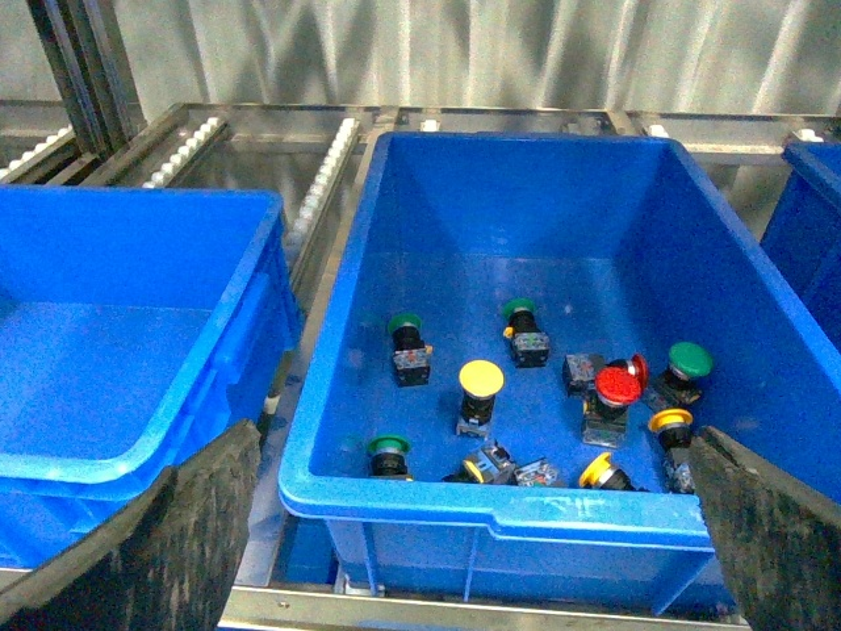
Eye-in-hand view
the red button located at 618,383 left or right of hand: right
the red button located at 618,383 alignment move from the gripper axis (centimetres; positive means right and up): [16.6, -20.8]
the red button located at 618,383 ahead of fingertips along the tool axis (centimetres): 29.4
